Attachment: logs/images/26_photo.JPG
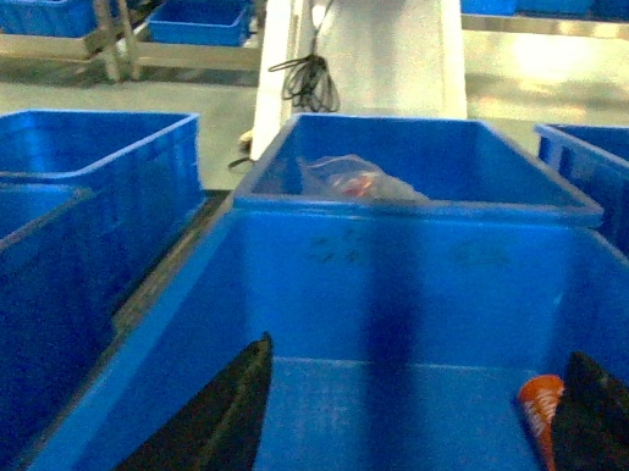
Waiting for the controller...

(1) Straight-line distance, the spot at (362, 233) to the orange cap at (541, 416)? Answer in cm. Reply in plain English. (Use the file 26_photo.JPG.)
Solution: Straight line: 21.0 cm.
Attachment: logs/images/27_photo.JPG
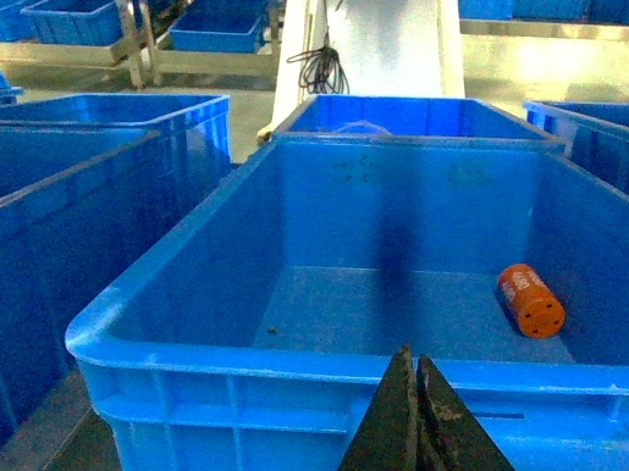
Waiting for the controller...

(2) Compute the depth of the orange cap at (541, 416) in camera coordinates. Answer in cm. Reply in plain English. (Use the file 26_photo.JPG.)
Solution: Approximately 37.0 cm.
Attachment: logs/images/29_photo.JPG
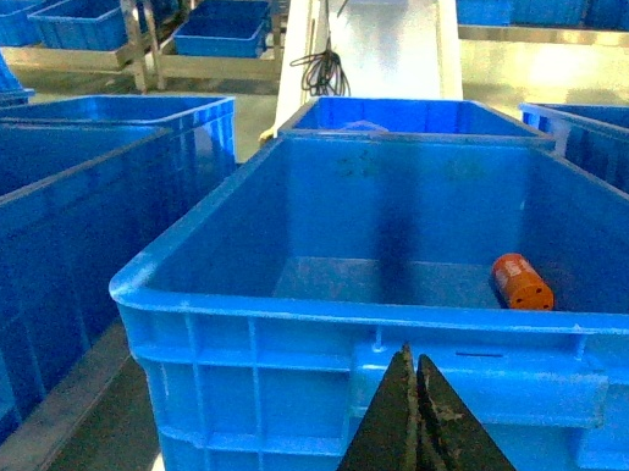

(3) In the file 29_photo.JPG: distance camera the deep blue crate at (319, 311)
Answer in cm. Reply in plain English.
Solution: About 19.6 cm from the camera.
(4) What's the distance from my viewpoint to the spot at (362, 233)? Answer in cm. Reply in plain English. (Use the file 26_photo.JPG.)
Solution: Around 43.4 cm.
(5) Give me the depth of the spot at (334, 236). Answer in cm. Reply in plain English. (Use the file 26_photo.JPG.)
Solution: Close to 43.7 cm.
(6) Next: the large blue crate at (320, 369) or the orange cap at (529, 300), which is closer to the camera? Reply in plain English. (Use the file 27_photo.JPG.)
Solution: The large blue crate, I think.
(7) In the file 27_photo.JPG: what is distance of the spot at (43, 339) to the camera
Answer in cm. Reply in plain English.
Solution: Close to 38.8 cm.
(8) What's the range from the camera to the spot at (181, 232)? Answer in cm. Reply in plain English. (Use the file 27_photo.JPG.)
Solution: 29.5 cm.
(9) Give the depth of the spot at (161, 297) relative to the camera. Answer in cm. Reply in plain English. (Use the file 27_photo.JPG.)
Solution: 24.8 cm.
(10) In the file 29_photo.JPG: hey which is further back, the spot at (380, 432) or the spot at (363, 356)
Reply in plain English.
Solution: Looks like the spot at (363, 356).
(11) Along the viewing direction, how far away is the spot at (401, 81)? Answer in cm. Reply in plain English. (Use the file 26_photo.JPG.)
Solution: Roughly 108.4 cm.
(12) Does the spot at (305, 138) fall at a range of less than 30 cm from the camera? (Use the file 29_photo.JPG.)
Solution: no
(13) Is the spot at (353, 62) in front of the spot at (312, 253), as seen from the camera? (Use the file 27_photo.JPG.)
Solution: no
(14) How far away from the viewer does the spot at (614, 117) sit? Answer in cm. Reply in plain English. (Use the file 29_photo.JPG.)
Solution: Its depth is about 99.2 cm.
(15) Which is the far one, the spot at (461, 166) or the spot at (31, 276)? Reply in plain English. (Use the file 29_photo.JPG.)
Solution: The spot at (461, 166) is further away.
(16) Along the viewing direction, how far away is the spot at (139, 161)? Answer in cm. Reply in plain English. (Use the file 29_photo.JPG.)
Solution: 56.0 cm from the camera.
